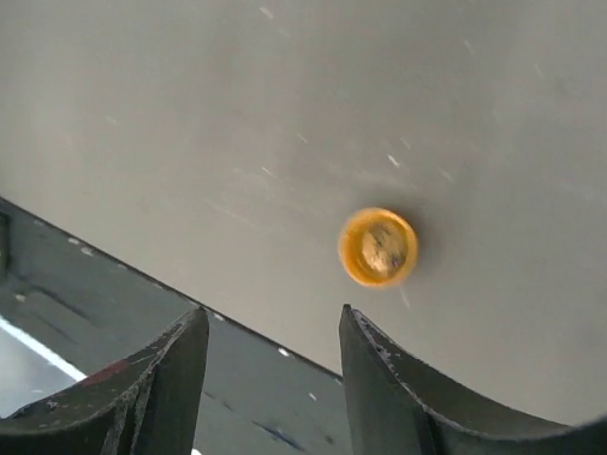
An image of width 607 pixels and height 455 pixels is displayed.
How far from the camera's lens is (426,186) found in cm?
24.7

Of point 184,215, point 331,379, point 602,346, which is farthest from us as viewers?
point 184,215

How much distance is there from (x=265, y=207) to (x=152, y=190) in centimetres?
9.3

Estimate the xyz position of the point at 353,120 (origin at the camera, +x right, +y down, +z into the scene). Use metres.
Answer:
(0.027, -0.057, 0.259)

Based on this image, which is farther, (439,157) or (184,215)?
(184,215)

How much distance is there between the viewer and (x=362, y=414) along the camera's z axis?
0.105 metres

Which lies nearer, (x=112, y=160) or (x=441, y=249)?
(x=441, y=249)

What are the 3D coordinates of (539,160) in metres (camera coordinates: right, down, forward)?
(0.109, -0.031, 0.223)

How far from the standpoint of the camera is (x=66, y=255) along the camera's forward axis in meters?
0.383

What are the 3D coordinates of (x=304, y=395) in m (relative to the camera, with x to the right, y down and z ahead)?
(0.001, 0.109, 0.299)

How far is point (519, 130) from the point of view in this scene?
22.4 cm

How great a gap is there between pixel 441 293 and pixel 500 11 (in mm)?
138

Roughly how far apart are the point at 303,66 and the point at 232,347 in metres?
0.186

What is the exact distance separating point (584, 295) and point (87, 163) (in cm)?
33.6

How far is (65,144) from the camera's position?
364mm

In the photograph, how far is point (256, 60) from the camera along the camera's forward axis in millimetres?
279

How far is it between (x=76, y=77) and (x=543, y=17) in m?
0.305

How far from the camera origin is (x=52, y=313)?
399 millimetres

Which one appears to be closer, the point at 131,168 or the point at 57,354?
the point at 131,168

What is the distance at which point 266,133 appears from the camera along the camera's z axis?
0.284 metres

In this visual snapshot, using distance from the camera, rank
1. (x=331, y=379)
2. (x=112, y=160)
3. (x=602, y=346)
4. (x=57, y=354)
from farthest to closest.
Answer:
(x=57, y=354) > (x=112, y=160) > (x=331, y=379) > (x=602, y=346)

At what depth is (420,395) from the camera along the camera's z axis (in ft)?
0.263

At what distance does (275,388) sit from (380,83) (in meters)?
0.200
